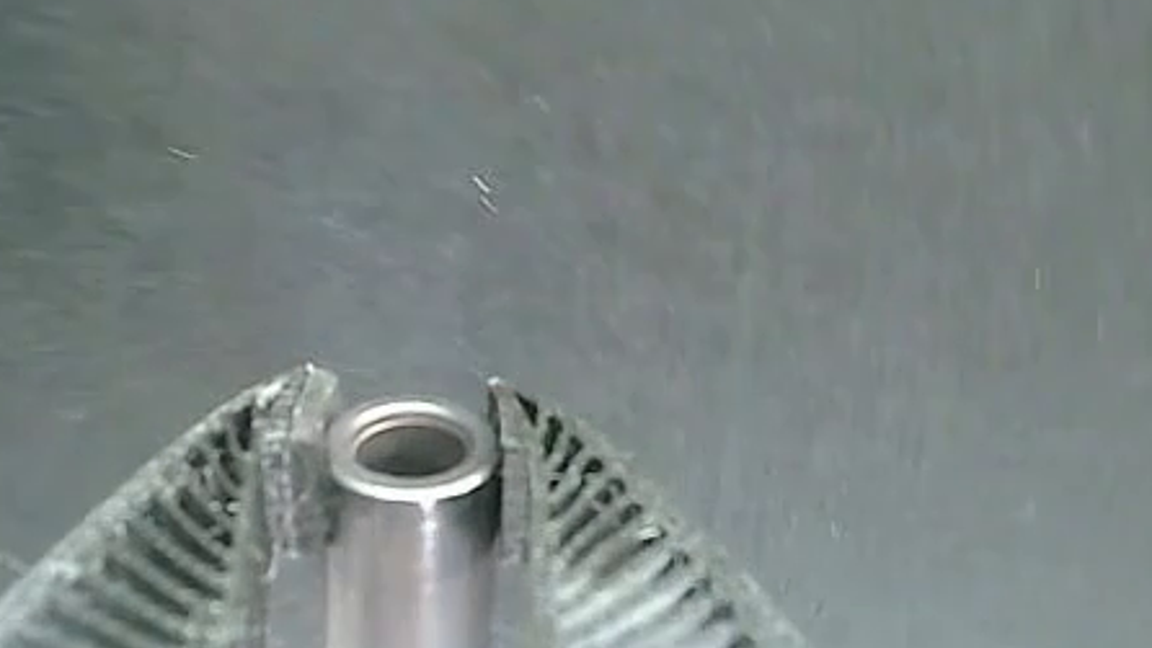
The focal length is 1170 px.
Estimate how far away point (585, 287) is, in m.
0.25
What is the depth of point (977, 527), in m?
0.28
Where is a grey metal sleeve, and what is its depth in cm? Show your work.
Position in the image: (406, 571)
Opposite edges: (326, 580), (491, 583)
Size in the image = sqrt((491 - 326)^2 + (583 - 580)^2) = 165 px
Real size: about 1.7 cm
Distance = focal length * real size / size in the image = 1170 * 1.7 / 165 = 12.1 cm
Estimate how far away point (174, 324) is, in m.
0.23
